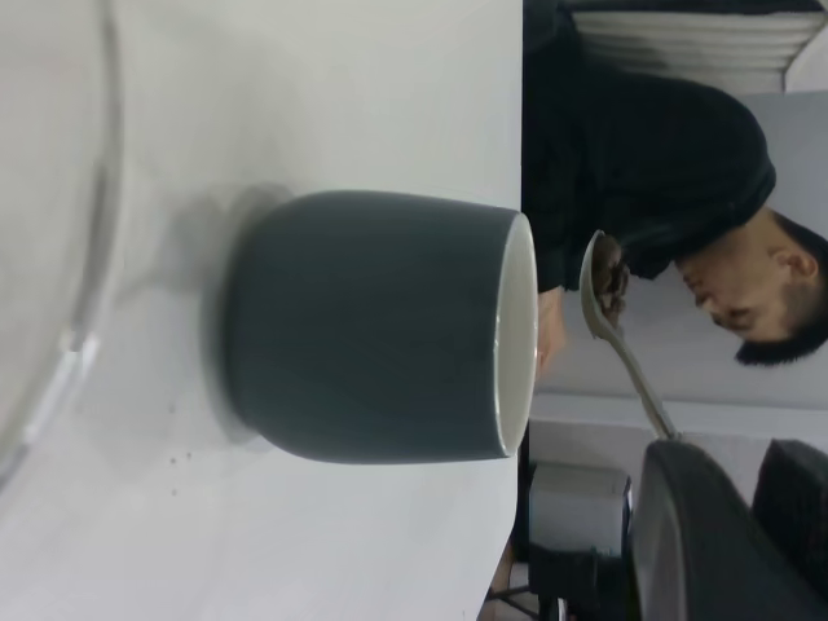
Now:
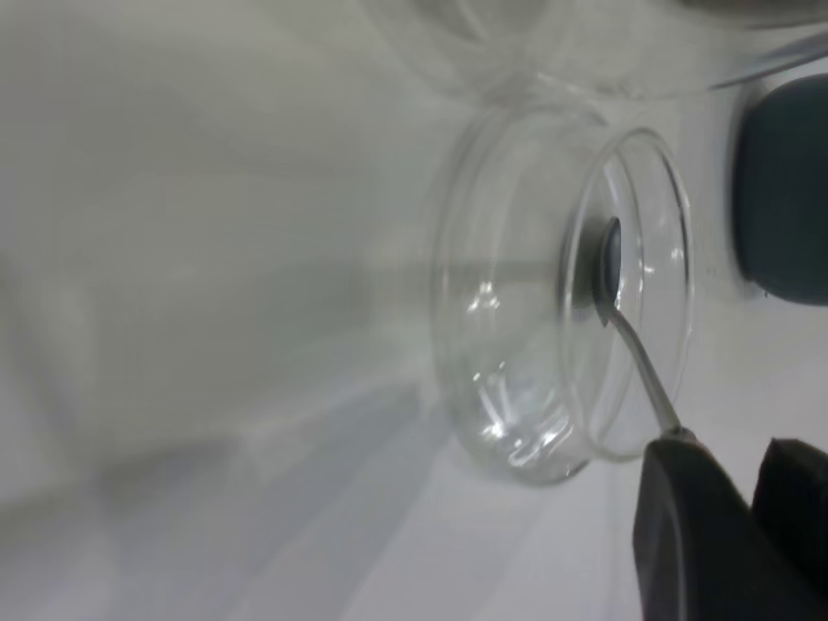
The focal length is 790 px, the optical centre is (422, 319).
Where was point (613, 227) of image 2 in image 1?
out of view
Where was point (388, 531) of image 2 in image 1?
out of view
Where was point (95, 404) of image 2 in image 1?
out of view
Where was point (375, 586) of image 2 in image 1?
out of view
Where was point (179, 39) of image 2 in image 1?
out of view
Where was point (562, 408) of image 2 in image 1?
out of view
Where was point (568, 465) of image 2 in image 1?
out of view
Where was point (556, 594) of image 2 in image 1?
out of view
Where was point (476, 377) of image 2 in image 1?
out of view
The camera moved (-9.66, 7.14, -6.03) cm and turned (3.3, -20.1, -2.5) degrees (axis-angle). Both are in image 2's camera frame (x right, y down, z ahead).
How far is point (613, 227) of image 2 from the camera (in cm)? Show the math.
In image 1: out of view, so can't triangulate
Estimated depth ≈ 22.1 cm
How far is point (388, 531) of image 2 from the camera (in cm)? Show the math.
In image 1: out of view, so can't triangulate
Estimated depth ≈ 15.5 cm
